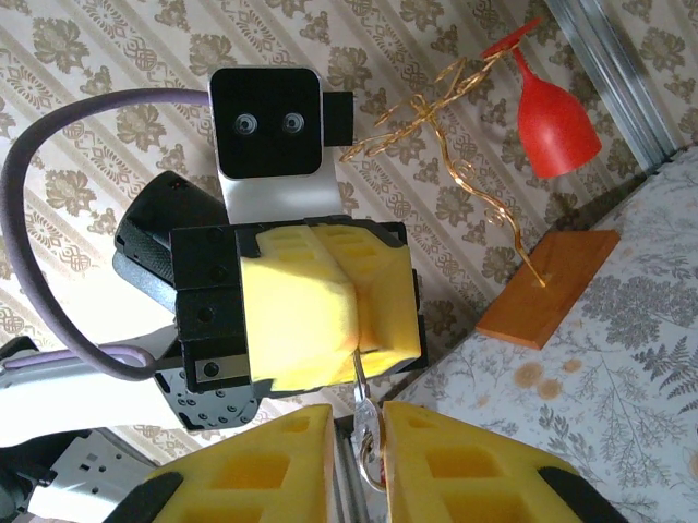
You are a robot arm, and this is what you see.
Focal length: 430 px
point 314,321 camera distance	4 inches
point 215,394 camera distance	10 inches
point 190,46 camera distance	23 inches
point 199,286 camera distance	6 inches
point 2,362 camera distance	13 inches
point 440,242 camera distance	28 inches
